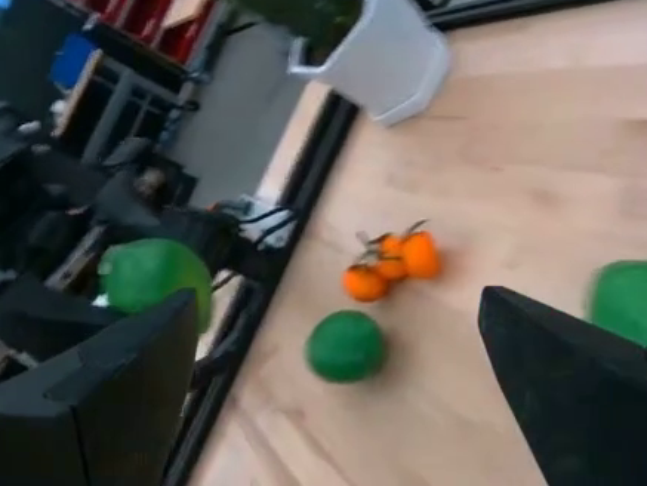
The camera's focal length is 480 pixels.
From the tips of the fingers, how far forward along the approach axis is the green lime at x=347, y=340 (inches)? 11.1
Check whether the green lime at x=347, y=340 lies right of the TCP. yep
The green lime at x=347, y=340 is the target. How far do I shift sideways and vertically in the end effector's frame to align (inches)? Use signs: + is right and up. 1.6, -7.9
